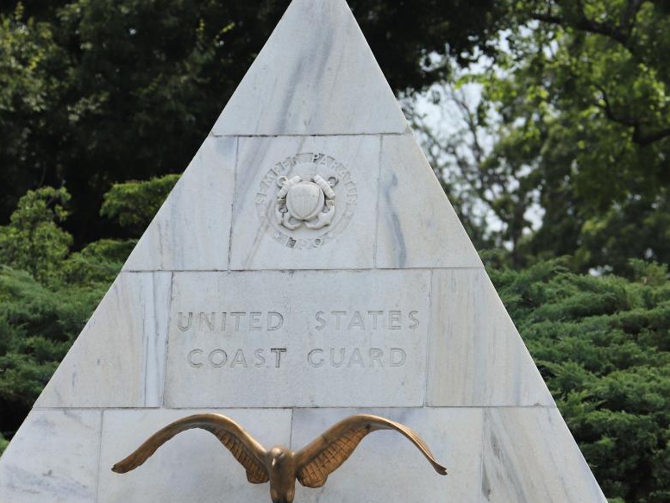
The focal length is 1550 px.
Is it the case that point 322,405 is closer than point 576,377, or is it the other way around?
point 322,405

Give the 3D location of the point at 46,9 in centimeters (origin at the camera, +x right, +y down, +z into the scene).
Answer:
(-394, -329, 2113)

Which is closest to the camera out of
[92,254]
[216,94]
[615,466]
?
[615,466]

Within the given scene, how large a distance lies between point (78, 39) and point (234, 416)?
13.0 m

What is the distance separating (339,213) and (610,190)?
54.2 feet

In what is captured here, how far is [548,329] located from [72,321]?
3.97 metres

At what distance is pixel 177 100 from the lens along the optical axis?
722 inches

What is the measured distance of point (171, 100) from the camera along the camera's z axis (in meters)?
18.3

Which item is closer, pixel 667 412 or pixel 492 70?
pixel 667 412

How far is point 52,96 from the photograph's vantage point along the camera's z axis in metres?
19.4

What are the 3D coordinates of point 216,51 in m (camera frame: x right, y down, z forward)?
(-1.50, -2.54, 19.72)

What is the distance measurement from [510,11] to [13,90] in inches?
256

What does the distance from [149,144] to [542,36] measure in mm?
8090

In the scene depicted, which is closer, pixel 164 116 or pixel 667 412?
pixel 667 412

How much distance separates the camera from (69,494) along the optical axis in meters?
8.20

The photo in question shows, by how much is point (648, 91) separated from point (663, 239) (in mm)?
8411

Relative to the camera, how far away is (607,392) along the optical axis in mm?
11557

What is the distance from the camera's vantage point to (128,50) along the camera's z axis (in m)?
18.9

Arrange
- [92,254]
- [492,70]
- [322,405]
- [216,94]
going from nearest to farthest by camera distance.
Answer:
[322,405], [92,254], [216,94], [492,70]

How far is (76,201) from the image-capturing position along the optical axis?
19.9m

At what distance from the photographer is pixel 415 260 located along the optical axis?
28.1 feet

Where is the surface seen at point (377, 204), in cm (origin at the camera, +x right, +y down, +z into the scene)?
(24, -26, 871)

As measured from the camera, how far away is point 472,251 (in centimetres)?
851
